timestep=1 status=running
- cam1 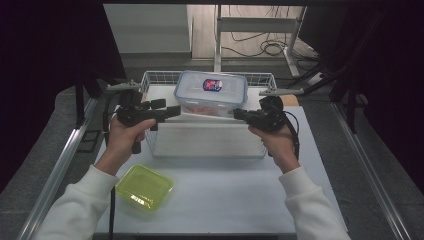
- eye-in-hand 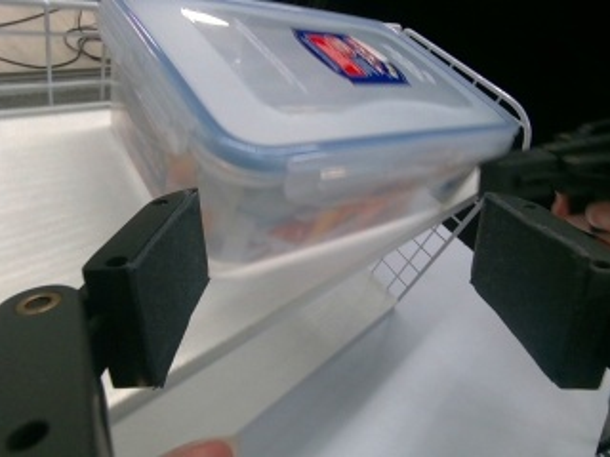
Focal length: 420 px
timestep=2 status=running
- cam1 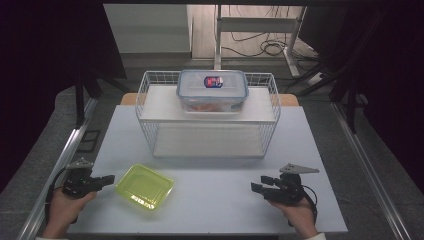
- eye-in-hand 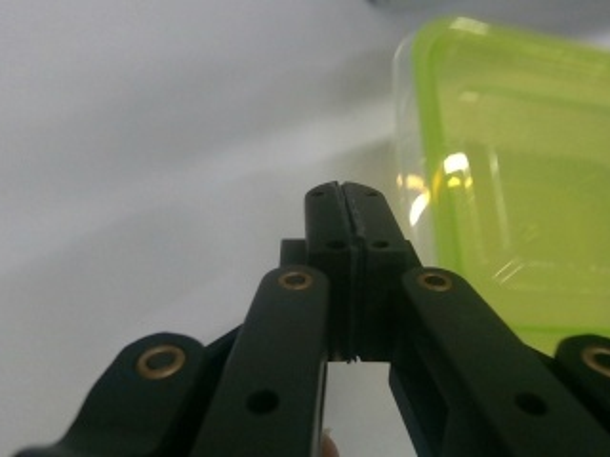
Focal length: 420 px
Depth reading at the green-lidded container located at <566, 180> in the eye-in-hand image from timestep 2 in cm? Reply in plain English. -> The camera is 19.1 cm from the green-lidded container located at <566, 180> in the eye-in-hand image from timestep 2.
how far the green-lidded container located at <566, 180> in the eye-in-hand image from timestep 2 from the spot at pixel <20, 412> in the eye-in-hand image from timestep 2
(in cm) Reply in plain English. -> Just about 22.7 cm.
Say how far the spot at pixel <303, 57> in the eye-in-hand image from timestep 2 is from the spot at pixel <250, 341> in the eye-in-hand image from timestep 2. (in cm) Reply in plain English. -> My estimate is 14.2 cm.
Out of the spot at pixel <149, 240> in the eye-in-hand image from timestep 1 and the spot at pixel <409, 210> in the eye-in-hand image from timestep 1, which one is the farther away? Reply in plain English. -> The spot at pixel <409, 210> in the eye-in-hand image from timestep 1, by depth.
